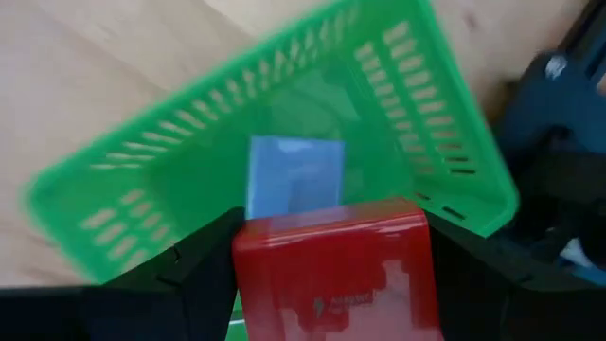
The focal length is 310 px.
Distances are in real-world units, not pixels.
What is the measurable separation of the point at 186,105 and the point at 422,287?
0.302 feet

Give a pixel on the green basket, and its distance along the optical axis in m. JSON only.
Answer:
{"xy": [123, 204], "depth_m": 0.134}

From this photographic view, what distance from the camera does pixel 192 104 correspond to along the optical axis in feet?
0.355

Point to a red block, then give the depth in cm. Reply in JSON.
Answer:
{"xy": [333, 270], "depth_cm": 7.9}

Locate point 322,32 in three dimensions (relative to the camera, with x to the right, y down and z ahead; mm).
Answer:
(8, -54, 120)

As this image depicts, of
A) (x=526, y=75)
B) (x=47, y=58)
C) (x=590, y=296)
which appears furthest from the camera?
(x=526, y=75)

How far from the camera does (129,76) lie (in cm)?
14.9

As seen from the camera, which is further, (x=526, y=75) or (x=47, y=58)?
(x=526, y=75)

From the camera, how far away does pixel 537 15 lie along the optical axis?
0.186 m

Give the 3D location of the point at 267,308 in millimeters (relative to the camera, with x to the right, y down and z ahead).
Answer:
(-9, 36, 80)

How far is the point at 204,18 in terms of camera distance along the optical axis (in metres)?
0.152

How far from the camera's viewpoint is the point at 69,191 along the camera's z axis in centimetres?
10.5

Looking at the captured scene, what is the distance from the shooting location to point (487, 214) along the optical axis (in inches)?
5.34

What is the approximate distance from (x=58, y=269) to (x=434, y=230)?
0.587 feet

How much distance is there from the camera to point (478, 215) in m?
0.138

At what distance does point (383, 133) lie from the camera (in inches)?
6.89

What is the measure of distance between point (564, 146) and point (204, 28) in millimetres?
184

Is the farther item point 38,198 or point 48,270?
point 48,270
